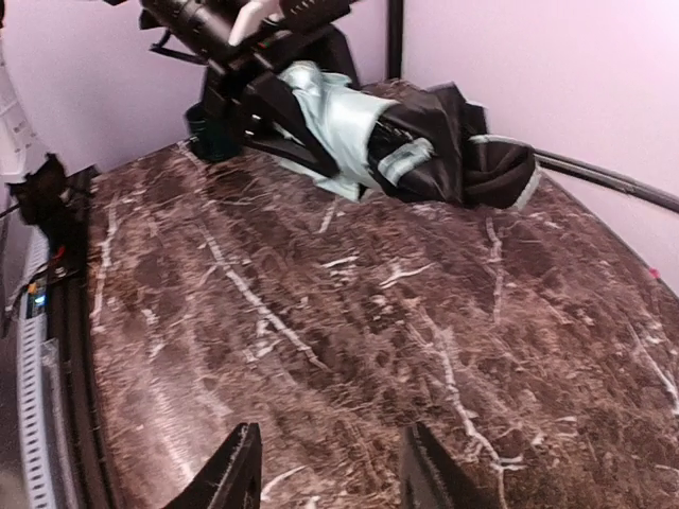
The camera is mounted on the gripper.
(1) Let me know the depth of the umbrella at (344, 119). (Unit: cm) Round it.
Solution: approx. 20 cm
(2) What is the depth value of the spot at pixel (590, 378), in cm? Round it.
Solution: approx. 31 cm
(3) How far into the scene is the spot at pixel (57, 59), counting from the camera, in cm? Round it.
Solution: approx. 46 cm
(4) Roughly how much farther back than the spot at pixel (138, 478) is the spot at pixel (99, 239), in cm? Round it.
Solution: approx. 21 cm
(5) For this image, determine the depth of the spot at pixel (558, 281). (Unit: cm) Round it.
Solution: approx. 39 cm
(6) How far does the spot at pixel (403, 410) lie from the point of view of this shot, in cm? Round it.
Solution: approx. 31 cm
